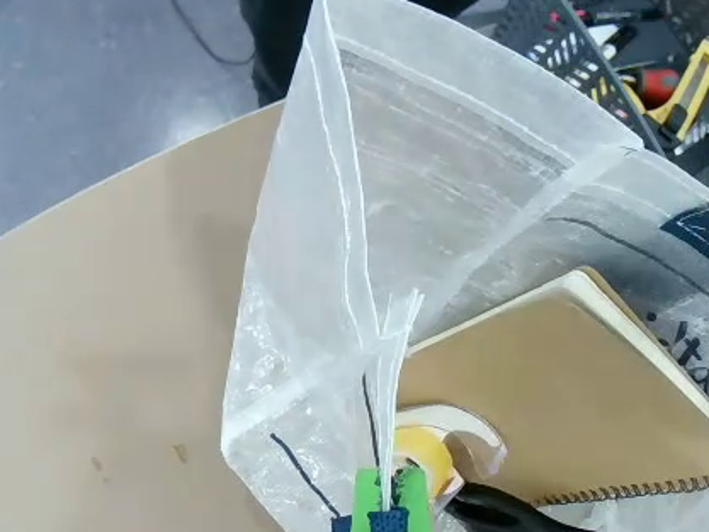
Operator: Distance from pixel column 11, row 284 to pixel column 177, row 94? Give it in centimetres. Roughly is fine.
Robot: roughly 106 cm
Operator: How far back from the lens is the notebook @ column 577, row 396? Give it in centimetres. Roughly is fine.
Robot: roughly 23 cm
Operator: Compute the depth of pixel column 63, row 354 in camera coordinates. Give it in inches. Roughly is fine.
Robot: roughly 15 in
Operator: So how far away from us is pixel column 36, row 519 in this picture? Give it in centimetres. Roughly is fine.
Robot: roughly 35 cm
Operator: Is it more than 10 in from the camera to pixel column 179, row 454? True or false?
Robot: true
